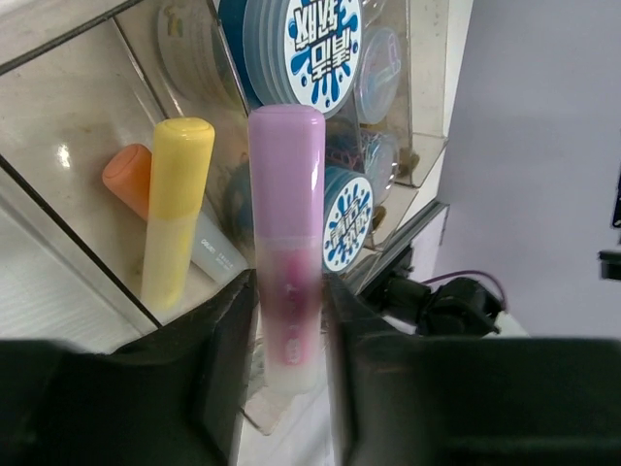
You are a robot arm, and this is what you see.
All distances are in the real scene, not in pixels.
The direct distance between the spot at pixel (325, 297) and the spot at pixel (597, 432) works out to 9 cm.
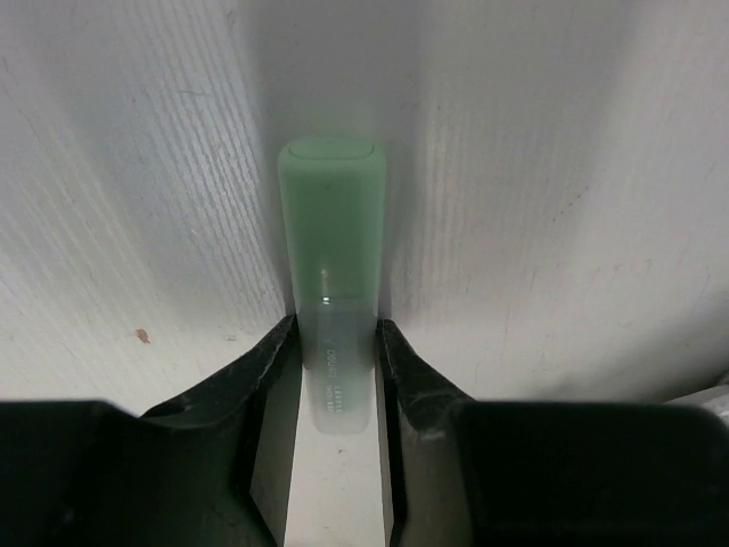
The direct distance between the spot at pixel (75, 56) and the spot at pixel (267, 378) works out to 8 cm.
